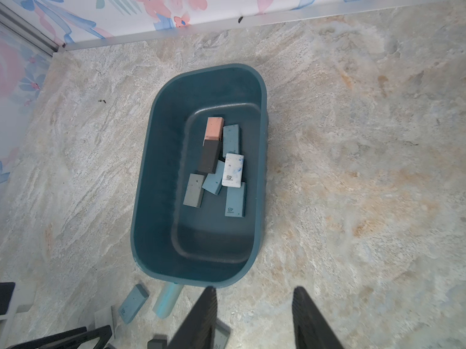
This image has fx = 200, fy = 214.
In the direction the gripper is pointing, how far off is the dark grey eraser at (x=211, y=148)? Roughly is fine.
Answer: 9 inches along the approach axis.
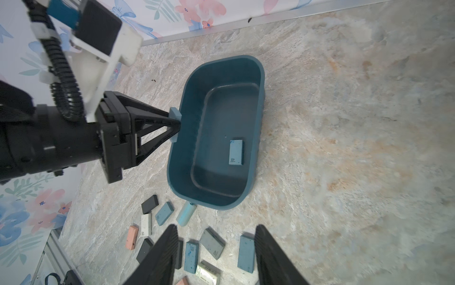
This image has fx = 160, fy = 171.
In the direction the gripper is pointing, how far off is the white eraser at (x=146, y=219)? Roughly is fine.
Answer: 8 inches along the approach axis.
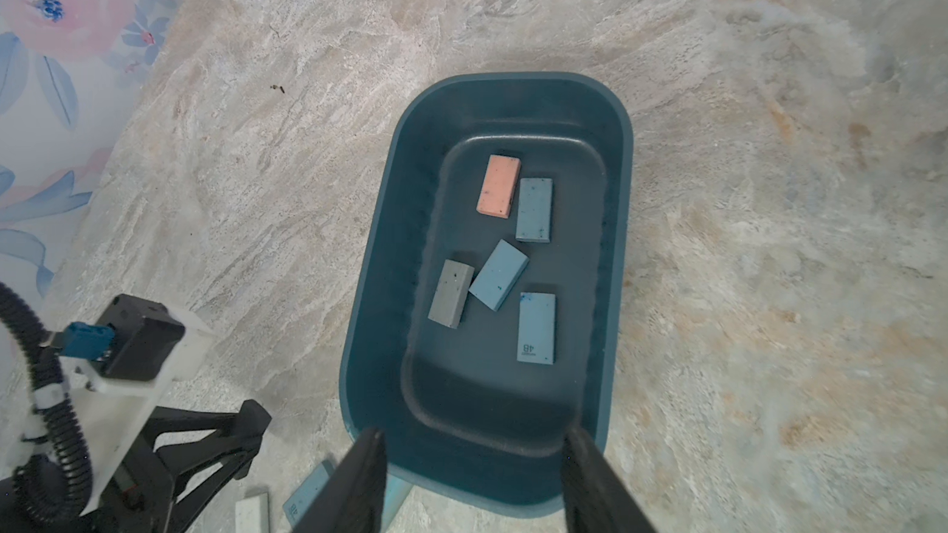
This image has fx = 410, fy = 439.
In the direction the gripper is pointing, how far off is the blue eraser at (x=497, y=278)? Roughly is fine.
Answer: 7 inches along the approach axis.
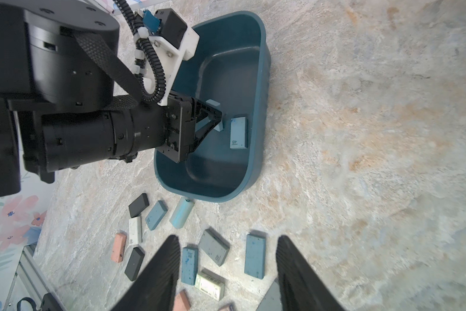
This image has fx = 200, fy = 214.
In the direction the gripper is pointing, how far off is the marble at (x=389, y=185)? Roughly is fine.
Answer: 4 inches along the approach axis.
